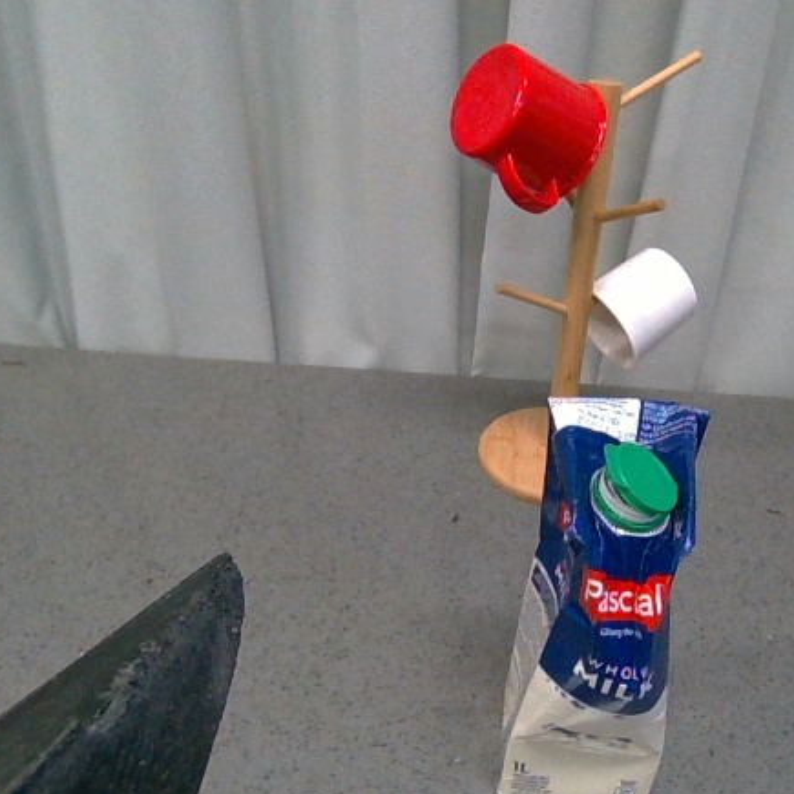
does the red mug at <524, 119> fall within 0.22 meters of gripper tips No.
